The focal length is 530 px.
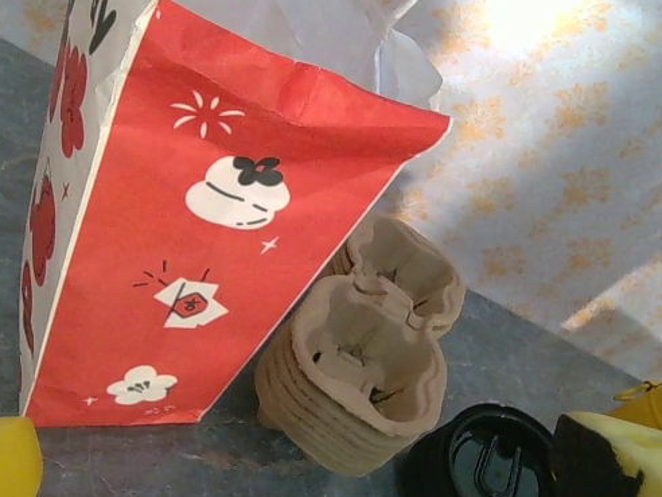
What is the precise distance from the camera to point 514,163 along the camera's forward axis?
1.871 ft

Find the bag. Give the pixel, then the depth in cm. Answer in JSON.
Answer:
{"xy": [199, 232], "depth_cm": 21.0}

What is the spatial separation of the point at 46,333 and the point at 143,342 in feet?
0.147

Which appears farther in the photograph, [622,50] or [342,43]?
[622,50]

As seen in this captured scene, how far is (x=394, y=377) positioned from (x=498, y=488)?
0.101m

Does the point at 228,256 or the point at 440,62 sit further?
the point at 440,62

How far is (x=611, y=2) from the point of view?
46.6 centimetres

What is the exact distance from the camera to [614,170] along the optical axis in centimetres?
56.7

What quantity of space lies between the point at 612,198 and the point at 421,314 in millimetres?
297

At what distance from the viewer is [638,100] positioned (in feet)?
1.700

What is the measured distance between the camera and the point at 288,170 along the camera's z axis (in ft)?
0.652

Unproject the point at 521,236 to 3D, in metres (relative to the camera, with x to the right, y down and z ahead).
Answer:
(0.218, -0.014, 0.627)

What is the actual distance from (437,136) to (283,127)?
57 millimetres

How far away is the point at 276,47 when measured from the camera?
322 mm

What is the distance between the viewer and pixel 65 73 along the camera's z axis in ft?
0.649

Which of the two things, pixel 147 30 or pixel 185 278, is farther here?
pixel 185 278

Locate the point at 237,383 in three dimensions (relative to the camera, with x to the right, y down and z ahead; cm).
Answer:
(-6.9, 9.9, 38.6)

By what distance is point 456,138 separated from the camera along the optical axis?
1.825 ft
